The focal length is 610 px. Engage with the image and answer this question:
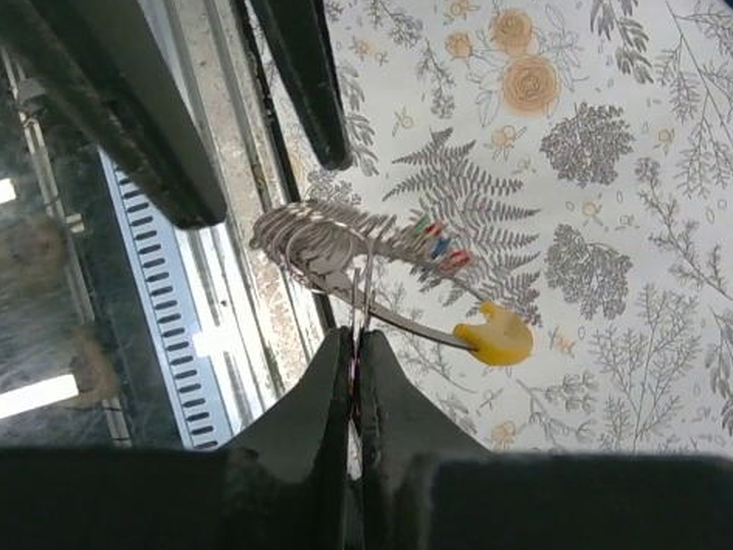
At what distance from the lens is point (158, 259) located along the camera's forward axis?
457 mm

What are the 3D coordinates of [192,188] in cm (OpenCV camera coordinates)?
(-2.9, -1.4, 10.0)

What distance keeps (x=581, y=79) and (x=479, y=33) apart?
0.079 meters

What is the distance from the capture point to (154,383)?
18.28 inches

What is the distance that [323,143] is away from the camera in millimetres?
98

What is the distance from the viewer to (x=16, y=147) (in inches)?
18.20

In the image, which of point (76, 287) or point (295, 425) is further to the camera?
point (76, 287)

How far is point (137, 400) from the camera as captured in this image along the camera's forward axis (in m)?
0.466

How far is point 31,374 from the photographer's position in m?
0.472

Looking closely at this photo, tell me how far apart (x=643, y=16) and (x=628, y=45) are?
0.074 feet

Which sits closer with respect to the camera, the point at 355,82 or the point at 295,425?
the point at 295,425

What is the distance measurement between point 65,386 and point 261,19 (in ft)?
1.516

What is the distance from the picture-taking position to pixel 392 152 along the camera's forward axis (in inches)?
17.21

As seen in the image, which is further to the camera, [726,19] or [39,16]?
[726,19]

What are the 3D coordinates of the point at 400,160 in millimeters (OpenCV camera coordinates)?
(25, -83, 437)

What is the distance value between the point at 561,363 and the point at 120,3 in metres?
0.398

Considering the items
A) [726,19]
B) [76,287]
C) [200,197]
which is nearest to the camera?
[200,197]

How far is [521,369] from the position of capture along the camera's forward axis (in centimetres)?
43.9

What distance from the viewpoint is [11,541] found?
1.23 inches

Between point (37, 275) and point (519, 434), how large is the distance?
1.263 feet

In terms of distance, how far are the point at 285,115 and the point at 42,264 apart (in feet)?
0.729

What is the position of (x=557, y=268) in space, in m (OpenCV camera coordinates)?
(0.136, -0.005, 0.433)

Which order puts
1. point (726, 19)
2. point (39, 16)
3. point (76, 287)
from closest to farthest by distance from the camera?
point (39, 16) < point (726, 19) < point (76, 287)
